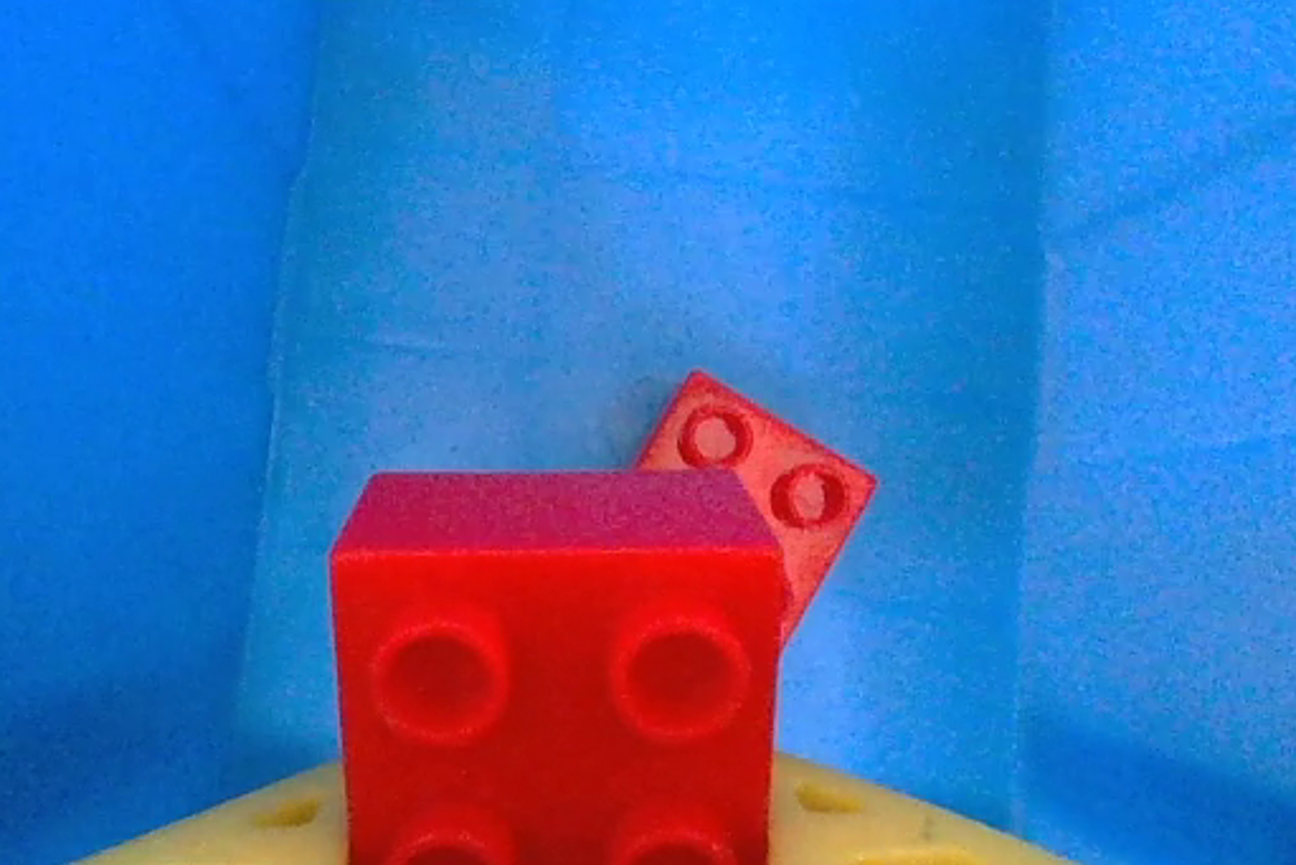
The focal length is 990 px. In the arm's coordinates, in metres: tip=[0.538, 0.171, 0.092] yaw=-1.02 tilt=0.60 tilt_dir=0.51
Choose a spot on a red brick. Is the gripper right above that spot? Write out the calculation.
Red brick: at (564, 711)
Spot straight below the gripper: (555, 809)
Error right in the image ≈ 0.000 m
Error up in the image ≈ 0.013 m
Image right, in the arm's axes = (cos(yaw), sin(yaw)) = (cos(-1.02), sin(-1.02)) = (0.523, -0.852)
Image up, in the arm's axes = (-sin(yaw), cos(yaw)) = (0.852, 0.523)
Move = error right × image right + error up × image up = 0.000 × (0.523, -0.852) + 0.013 × (0.852, 0.523) = (0.011, 0.007) m
Goal = tip + move = (0.538, 0.171) + (0.011, 0.007) = (0.549, 0.178) m
Length of the move = √(0.011² + 0.007²) = 0.013 m
Lined up (within 0.02 m)? 0.013 < 0.02, so yes
